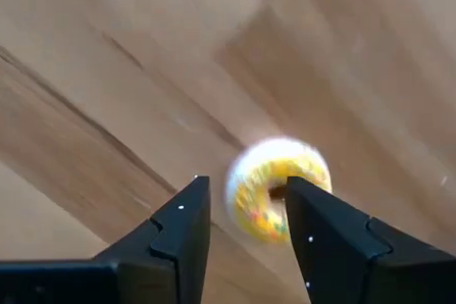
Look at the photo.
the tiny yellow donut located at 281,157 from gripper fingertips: 3.5 centimeters.
